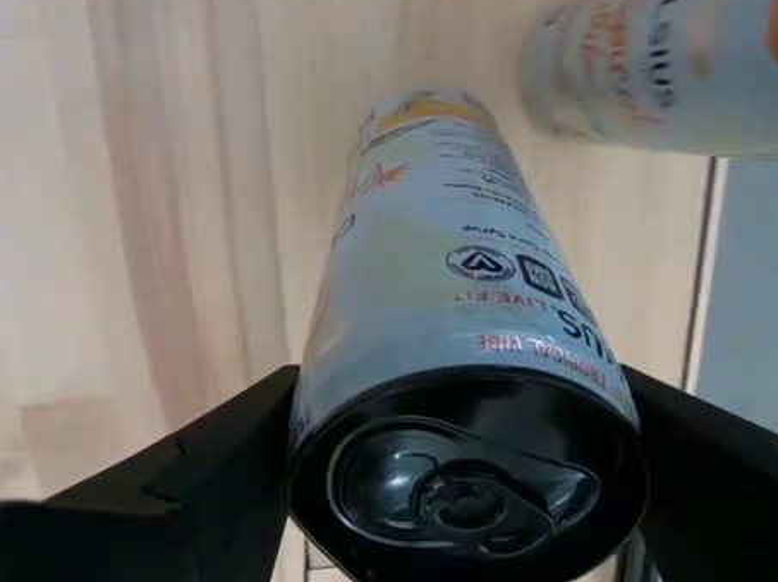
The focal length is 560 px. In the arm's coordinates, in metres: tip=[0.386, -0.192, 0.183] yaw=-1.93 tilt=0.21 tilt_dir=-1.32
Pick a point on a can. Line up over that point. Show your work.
Can: pixel (468, 486)
Where the gripper would land: (462, 384)
Error right in the picture: about -0.007 m
Error up in the picture: about -0.002 m
Picture right, in the arm's axes = (cos(yaw), sin(yaw)) = (cos(-1.93), sin(-1.93)) = (-0.352, -0.936)
Picture up, in the arm's axes = (-sin(yaw), cos(yaw)) = (0.936, -0.352)
Move = error right * picture right + error up * picture up = -0.007 * (-0.352, -0.936) + (-0.002) * (0.936, -0.352) = (0.001, 0.007) m
Target = tip + move = (0.386, -0.192) + (0.001, 0.007) = (0.387, -0.185) m
Distance to move = sqrt(0.001^2 + 0.007^2) = 0.007 m
Lined up before the move (within 0.02 m)? 0.007 < 0.02, so yes
